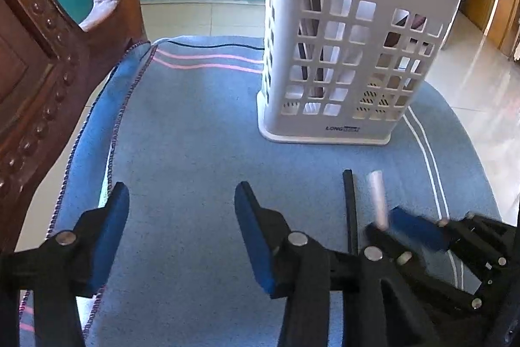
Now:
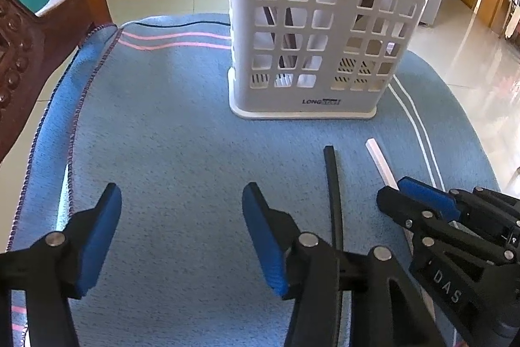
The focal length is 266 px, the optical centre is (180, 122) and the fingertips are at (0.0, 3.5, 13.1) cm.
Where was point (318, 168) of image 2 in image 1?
[338, 190]
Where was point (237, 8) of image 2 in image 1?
[279, 43]
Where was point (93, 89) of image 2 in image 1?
[131, 105]
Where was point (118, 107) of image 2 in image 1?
[154, 124]
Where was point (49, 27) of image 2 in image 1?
[93, 42]
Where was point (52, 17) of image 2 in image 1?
[96, 32]
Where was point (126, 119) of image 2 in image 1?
[162, 136]
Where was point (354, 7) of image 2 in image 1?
[380, 47]
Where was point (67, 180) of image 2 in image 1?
[106, 193]
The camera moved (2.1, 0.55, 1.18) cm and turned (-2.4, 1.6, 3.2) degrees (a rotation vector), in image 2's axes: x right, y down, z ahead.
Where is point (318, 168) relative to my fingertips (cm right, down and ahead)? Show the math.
Match in image 1: (338, 190)
Lens distortion: too large to triangulate
Depth by eye ≈ 16.2 cm
Right of the camera ≈ 9.4 cm
Down from the camera ≈ 3.2 cm
From the fingertips = (right, down, depth) − fingertips = (9.4, 3.2, 16.2) − (0.0, 3.5, 13.1) = (9.4, -0.3, 3.1) cm
Would closing now pinch that exact spot? no
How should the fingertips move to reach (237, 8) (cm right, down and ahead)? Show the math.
Match in image 1: (279, 43)
Lens distortion: too large to triangulate
Depth by eye ≈ 13.5 cm
Right of the camera ≈ 3.1 cm
Down from the camera ≈ -6.3 cm
From the fingertips = (right, down, depth) − fingertips = (3.1, -6.3, 13.5) − (0.0, 3.5, 13.1) = (3.1, -9.8, 0.4) cm
Would closing now pinch that exact spot? no
